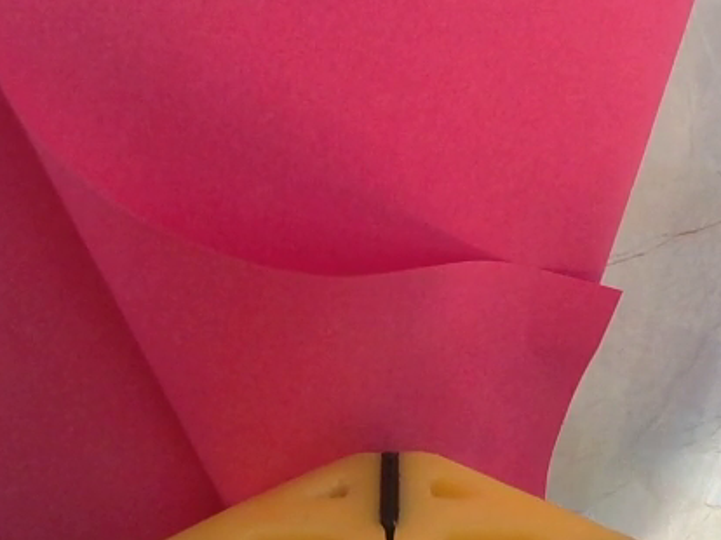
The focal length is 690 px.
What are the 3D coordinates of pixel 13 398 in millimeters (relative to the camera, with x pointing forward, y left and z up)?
(64, 32, -12)

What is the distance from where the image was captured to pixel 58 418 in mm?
67

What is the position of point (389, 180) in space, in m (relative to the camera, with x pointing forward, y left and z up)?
(0.083, -0.004, 0.011)

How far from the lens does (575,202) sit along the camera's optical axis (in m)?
0.10

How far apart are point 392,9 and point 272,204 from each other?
2.6cm

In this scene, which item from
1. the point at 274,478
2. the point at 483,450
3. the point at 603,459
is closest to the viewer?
the point at 274,478

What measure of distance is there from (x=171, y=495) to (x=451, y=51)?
0.06 metres

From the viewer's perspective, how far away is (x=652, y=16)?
10.3 cm

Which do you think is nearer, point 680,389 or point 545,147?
point 545,147

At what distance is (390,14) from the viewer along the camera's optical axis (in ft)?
0.25

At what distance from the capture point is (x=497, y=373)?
0.341 ft

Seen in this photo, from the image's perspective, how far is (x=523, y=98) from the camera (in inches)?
3.61

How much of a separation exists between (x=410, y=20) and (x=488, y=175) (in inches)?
0.97

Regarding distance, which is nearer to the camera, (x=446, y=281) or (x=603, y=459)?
(x=446, y=281)

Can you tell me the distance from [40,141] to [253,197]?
0.02 metres

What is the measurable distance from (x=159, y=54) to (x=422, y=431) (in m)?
0.06

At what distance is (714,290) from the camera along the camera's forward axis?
14.1 centimetres

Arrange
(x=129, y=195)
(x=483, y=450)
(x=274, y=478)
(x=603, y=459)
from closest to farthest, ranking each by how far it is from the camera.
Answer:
(x=129, y=195) → (x=274, y=478) → (x=483, y=450) → (x=603, y=459)

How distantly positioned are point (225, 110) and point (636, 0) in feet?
0.22

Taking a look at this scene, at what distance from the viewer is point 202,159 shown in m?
0.07

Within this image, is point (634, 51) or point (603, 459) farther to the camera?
point (603, 459)

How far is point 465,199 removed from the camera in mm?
91

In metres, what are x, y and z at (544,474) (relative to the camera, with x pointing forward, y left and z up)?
(0.120, -0.032, -0.035)
